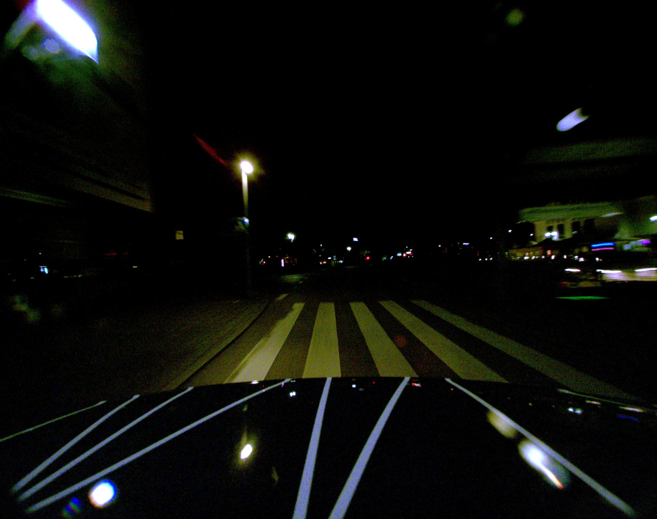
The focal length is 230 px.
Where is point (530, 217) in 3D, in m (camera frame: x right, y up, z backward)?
(6.70, 1.49, -7.71)

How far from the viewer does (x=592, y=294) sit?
6931mm

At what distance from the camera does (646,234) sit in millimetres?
27359

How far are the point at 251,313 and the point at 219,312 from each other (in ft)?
3.86

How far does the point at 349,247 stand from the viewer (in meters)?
60.1

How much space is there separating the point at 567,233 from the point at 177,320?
4819 cm

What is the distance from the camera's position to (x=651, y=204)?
1002 inches

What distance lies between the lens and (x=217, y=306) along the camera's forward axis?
8.20 m

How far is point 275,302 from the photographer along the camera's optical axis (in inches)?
354

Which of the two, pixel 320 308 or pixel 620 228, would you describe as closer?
pixel 320 308

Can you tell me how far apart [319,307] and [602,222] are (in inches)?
1629

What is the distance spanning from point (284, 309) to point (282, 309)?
0.07 m

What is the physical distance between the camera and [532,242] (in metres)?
36.0

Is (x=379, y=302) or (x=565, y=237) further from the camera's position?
(x=565, y=237)

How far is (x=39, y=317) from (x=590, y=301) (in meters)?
13.8

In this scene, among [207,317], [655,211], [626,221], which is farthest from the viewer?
[626,221]

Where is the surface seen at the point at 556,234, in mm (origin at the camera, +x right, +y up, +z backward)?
(35090, 4326, -35721)

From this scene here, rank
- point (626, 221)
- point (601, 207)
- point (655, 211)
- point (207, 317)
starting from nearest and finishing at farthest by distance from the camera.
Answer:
point (207, 317), point (601, 207), point (655, 211), point (626, 221)

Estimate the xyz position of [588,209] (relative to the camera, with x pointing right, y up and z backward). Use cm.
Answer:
(848, 173, -757)

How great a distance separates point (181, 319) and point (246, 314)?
5.81 ft

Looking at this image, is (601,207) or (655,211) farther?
(655,211)

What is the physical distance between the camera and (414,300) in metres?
7.91

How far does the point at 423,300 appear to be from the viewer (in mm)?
7808
